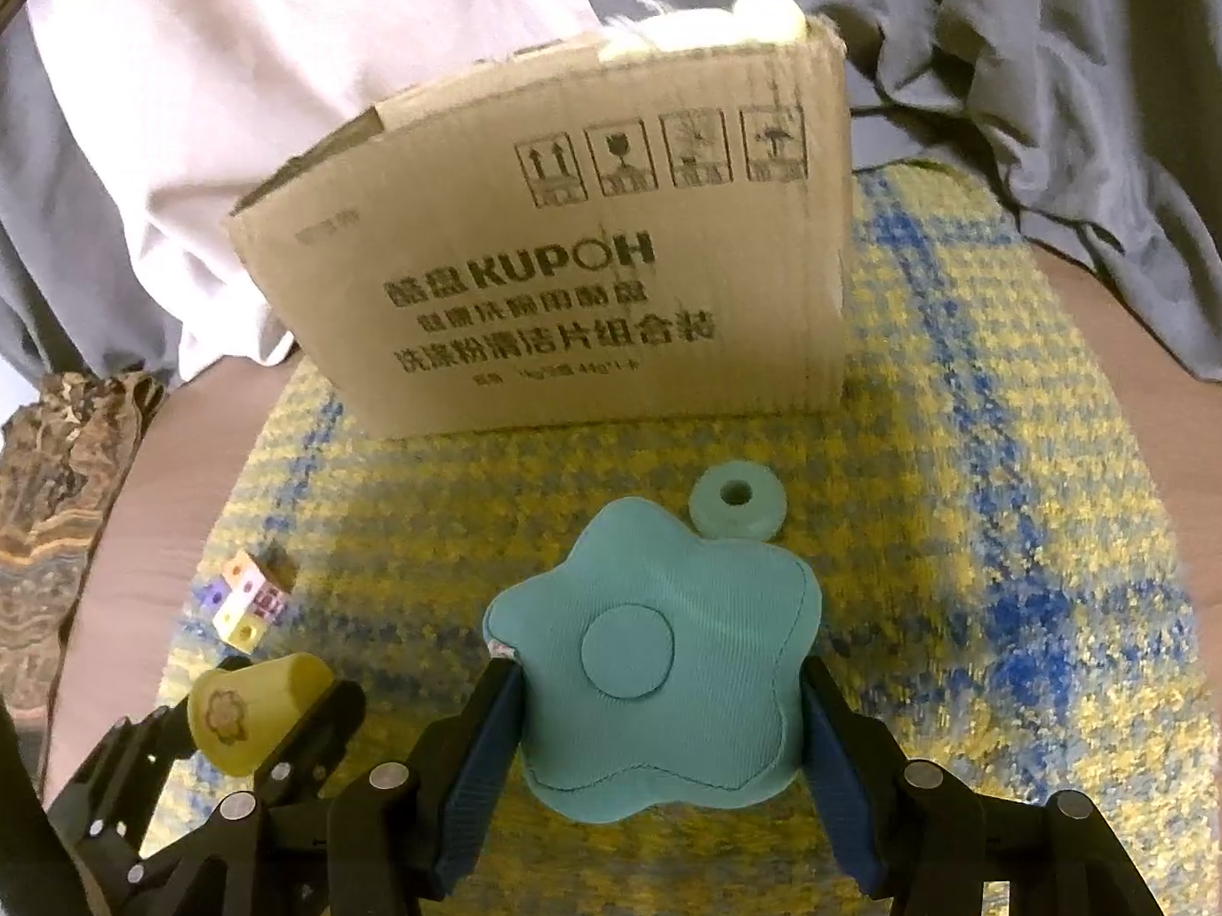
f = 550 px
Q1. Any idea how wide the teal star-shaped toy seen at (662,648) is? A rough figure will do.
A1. 6 cm.

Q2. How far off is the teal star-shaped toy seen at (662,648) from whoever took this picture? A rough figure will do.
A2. 11 cm.

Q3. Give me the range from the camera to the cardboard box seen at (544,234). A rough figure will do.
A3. 15 cm.

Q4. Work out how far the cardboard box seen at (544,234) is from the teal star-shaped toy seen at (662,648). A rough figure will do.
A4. 13 cm.

